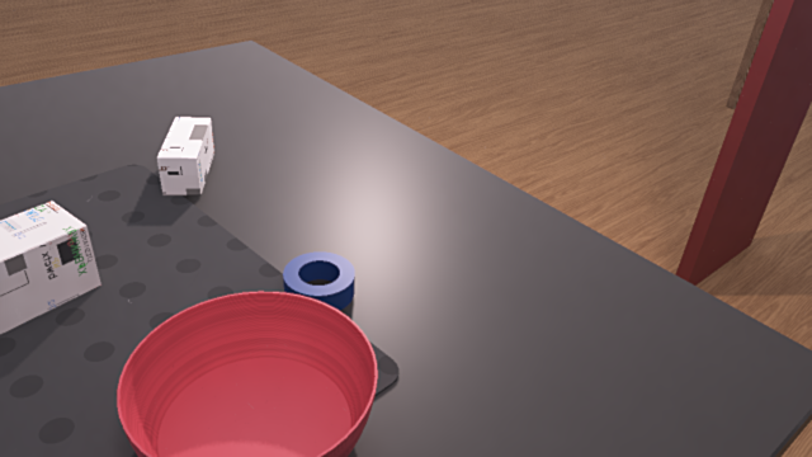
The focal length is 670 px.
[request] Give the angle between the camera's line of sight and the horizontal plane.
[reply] About 34 degrees
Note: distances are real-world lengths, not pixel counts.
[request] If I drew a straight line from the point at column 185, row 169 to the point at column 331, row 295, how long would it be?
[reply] About 22 cm
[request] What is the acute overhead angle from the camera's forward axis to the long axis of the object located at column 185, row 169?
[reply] About 8 degrees
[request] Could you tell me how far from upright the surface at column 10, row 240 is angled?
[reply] About 90 degrees
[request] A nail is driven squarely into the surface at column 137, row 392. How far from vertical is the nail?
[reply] About 76 degrees
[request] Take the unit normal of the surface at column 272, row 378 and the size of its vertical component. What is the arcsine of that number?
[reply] About 90 degrees
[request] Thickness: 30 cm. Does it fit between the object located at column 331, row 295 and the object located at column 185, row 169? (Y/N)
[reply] N
